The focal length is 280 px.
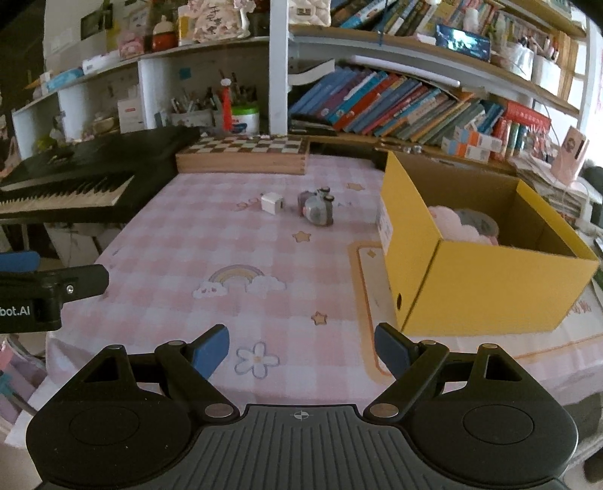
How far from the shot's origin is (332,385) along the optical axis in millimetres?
224

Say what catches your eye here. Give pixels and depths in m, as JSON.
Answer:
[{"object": "white plug adapter", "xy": [272, 202], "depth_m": 0.417}, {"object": "wooden chessboard box", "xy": [245, 153], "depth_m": 0.536}, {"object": "black keyboard", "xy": [72, 181], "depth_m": 0.526}, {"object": "yellow cardboard box", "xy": [482, 245], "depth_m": 0.185}]

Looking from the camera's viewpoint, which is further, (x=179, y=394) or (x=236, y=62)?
(x=236, y=62)

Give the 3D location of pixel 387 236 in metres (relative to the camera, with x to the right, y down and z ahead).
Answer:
(0.108, -0.032, 0.349)

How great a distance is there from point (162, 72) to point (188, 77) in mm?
124

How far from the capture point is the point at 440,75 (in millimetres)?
557

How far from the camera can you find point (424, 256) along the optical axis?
0.704 feet

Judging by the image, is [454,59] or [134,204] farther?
[454,59]

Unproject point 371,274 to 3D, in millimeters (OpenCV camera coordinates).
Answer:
(83, 17, 334)

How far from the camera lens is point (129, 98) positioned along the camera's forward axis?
692mm

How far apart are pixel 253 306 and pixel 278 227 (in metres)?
0.150

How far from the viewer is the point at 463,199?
14.87 inches

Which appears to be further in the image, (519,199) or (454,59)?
(454,59)

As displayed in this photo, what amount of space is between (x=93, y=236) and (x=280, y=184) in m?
0.938

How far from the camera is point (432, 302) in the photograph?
0.229 metres

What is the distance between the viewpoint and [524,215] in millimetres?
332

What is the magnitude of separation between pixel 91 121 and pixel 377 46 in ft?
3.473

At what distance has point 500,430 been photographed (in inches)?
1.62
